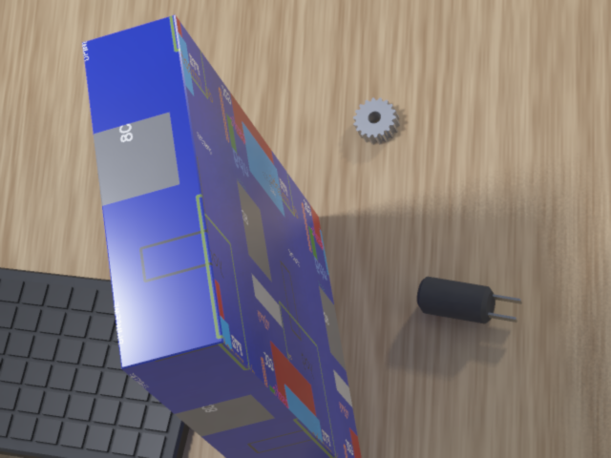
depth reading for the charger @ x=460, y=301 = 3.9 ft
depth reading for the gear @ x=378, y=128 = 4.2 ft
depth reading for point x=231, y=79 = 4.4 ft
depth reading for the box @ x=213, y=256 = 3.1 ft
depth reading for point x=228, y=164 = 3.4 ft
